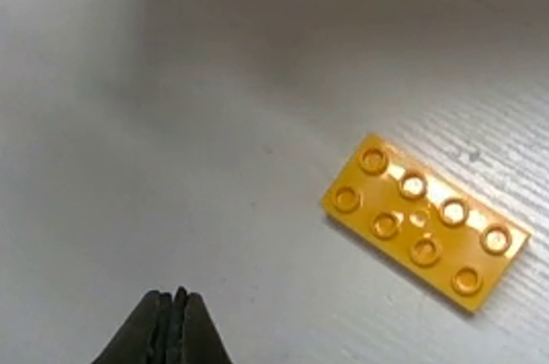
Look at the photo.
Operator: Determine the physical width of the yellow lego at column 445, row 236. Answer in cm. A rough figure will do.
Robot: 3 centimeters
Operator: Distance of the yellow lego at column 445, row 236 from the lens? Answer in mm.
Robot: 261 millimeters
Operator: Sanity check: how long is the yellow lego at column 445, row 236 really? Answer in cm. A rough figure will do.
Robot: 6 centimeters
